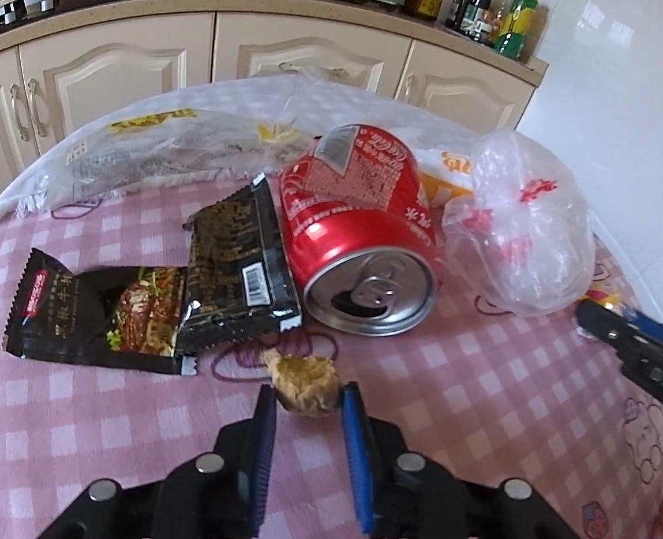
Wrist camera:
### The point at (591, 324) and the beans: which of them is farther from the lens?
This photo doesn't show any beans.

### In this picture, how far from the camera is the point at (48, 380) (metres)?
0.107 m

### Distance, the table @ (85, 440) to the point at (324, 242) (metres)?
0.118 m

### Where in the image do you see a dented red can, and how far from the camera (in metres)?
(356, 243), 0.122 m

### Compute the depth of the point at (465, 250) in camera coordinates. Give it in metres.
0.185 m

